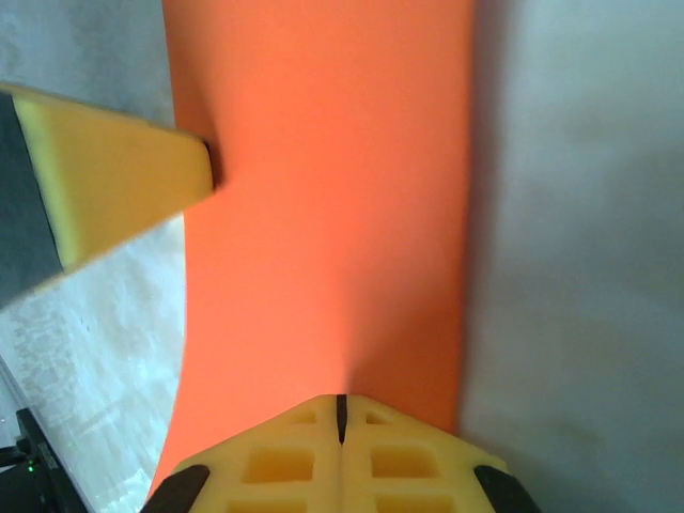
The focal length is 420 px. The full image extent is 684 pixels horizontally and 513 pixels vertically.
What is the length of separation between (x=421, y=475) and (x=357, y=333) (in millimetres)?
29

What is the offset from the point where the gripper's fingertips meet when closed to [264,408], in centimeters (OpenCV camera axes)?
(-2.3, 0.7, 2.7)

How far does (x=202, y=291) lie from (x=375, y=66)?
0.087 metres

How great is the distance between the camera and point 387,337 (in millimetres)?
84

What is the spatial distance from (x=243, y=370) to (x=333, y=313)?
1.80 inches

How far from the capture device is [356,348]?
0.090 meters

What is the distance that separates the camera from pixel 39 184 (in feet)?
0.278

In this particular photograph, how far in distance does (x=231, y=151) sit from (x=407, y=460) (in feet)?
0.265

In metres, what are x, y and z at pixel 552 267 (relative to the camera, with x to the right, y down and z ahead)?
(0.030, 0.001, 0.060)

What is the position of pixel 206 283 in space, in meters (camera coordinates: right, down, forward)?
(-0.041, 0.007, 0.128)

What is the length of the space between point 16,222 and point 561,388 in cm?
10.7

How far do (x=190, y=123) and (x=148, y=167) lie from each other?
26 mm

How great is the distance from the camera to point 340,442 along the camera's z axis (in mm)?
71

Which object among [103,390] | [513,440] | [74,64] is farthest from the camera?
[103,390]

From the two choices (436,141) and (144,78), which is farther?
(144,78)

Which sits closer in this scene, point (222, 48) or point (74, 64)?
point (222, 48)

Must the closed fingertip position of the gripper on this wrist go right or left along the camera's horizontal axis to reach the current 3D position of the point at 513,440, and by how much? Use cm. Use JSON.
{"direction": "right", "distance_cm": 2.8}

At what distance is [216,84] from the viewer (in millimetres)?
105

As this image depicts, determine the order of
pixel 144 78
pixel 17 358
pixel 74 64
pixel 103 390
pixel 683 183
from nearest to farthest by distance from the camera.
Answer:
1. pixel 683 183
2. pixel 144 78
3. pixel 74 64
4. pixel 103 390
5. pixel 17 358

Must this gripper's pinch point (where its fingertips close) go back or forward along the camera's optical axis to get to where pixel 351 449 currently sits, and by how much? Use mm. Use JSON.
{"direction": "back", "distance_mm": 25}

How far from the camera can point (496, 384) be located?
2.75 inches

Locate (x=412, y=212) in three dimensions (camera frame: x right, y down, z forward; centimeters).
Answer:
(1.2, -0.9, 7.4)

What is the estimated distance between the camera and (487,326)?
6.9 cm

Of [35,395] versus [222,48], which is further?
[35,395]

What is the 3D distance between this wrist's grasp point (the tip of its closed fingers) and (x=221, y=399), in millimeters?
59

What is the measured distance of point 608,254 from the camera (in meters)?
0.055

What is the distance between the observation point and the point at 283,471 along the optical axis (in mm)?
72
